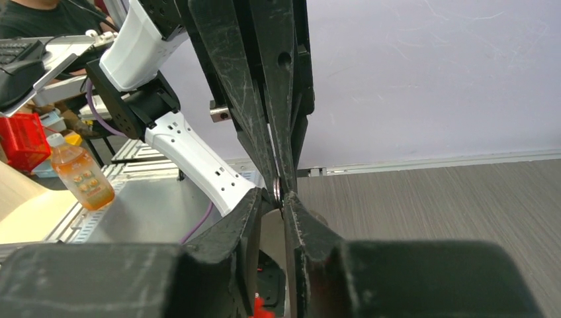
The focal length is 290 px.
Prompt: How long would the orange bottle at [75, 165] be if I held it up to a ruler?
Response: 20.0 centimetres

